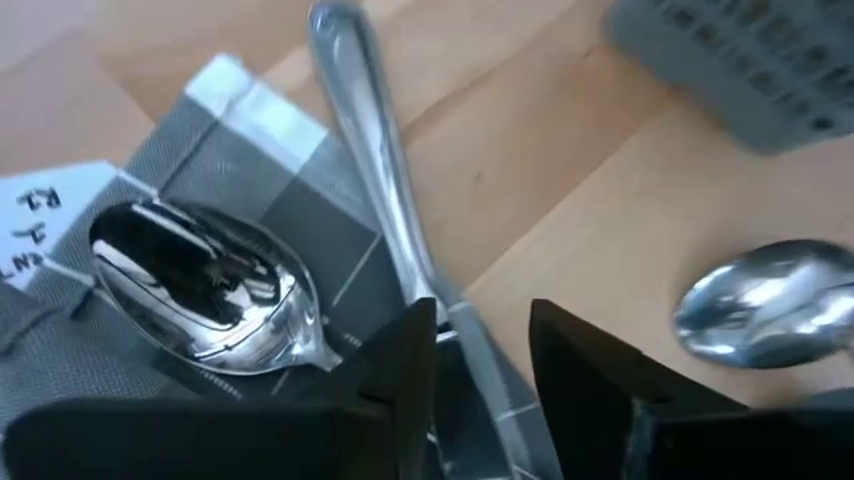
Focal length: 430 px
Width-wise, the shiny spoon comes in at 4 cm.
Along the camera's viewing axis, the shiny spoon is 11 cm out.
Lengthwise, the shiny spoon comes in at around 6 cm.
